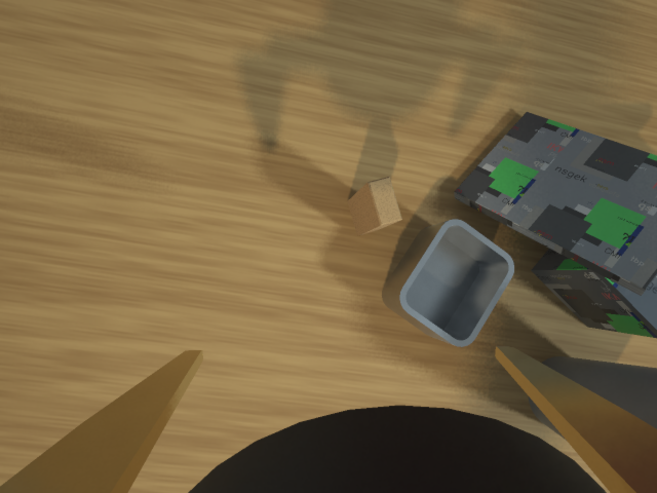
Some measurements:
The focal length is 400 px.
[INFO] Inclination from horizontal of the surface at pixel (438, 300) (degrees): 0
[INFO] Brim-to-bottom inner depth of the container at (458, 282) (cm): 4
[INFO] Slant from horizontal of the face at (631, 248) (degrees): 38
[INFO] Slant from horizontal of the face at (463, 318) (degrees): 90
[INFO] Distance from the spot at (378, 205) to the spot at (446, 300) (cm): 10
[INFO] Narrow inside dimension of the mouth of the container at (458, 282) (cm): 5
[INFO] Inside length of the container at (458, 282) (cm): 6
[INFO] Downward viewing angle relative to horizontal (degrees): 81
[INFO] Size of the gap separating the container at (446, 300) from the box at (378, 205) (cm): 3
